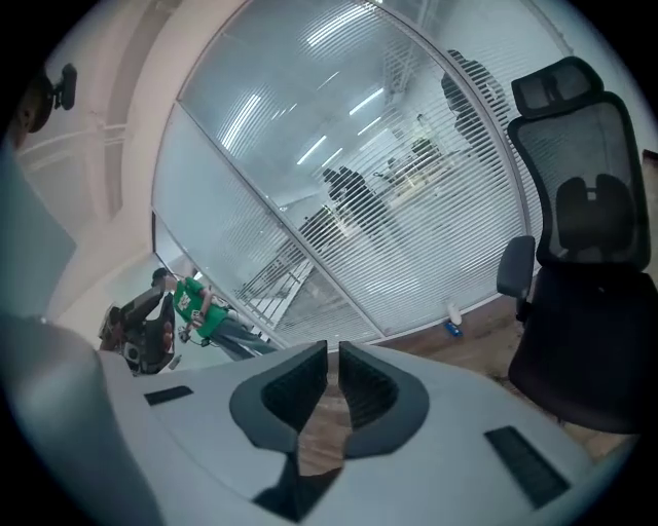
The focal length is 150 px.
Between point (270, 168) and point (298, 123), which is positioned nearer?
point (298, 123)

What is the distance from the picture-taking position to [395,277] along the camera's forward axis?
725mm

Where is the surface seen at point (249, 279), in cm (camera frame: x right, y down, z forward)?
(-57.1, 11.5, 101.0)

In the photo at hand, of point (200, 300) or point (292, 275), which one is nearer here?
point (292, 275)

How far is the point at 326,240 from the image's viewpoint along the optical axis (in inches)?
28.37

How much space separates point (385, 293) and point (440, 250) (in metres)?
0.347

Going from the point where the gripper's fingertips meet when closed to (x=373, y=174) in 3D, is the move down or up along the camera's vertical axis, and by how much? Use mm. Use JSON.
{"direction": "up", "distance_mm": 392}

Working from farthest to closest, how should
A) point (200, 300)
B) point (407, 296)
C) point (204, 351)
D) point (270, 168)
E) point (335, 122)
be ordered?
point (204, 351), point (200, 300), point (407, 296), point (270, 168), point (335, 122)

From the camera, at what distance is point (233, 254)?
92.3cm

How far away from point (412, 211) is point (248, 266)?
0.972 metres

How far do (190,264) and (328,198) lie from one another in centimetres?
147.0

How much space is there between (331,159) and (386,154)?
0.207 metres

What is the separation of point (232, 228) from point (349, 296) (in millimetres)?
785

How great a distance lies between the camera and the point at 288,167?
589mm

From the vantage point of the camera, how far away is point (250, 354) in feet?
4.603

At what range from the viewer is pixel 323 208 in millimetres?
645

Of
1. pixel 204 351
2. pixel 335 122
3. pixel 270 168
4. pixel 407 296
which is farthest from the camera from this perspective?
pixel 204 351

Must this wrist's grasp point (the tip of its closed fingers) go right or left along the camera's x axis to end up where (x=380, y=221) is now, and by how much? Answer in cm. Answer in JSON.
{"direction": "right", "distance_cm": 21.4}

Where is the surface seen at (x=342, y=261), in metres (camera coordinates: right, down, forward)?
(0.058, -0.010, 0.752)

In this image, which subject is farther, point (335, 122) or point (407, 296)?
point (407, 296)

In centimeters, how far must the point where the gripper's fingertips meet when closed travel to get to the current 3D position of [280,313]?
113.4

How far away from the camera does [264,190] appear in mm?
662

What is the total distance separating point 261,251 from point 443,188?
3.042 ft

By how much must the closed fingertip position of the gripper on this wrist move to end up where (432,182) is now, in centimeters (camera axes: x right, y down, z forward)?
(38.5, -35.7, 37.4)

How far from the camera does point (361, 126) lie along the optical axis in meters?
0.447

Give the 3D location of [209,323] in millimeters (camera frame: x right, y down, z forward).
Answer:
(-1173, 575, 1217)

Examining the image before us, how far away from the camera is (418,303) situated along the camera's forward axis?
76.3 cm
